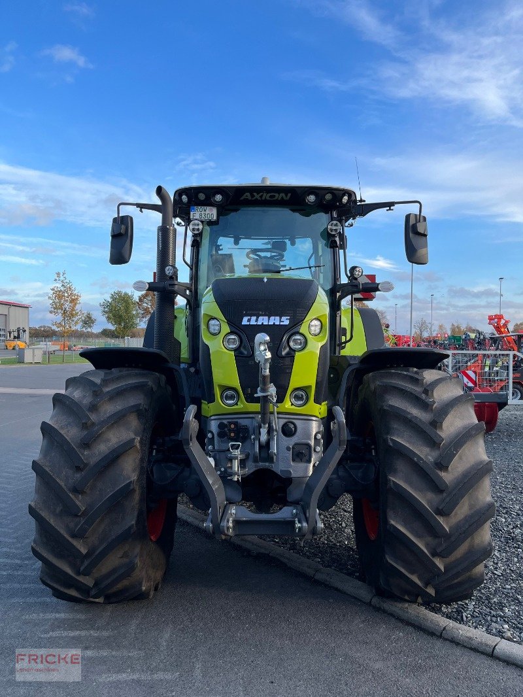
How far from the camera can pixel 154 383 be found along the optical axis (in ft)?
12.3

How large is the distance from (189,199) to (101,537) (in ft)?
8.59

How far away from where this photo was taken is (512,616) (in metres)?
3.38

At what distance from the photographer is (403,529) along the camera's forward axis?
10.1ft

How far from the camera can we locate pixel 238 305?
358 centimetres

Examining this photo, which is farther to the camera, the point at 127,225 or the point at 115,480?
the point at 127,225

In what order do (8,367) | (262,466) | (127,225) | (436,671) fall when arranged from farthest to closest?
(8,367)
(127,225)
(262,466)
(436,671)

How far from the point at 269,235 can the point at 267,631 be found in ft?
9.16

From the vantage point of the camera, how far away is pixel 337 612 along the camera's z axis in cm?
346

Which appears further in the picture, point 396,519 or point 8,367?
point 8,367

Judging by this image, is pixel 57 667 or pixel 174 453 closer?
pixel 57 667

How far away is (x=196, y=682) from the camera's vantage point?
276 centimetres

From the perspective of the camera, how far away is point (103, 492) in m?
3.16

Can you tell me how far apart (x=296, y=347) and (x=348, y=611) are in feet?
5.33

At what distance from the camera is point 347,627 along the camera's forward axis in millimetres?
3275

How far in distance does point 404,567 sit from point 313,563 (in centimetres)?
115

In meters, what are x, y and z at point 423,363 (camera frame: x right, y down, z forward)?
(1.13, 0.11, 4.00)

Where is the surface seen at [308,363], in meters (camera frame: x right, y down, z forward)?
(0.29, 0.09, 3.53)

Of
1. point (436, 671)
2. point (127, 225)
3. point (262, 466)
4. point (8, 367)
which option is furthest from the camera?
point (8, 367)

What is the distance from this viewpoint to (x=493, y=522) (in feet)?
16.9

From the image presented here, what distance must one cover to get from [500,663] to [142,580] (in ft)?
6.42

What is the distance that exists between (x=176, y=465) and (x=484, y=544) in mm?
1884

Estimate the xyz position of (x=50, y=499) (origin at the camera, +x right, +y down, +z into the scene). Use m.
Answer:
(-1.17, 0.84, 3.19)
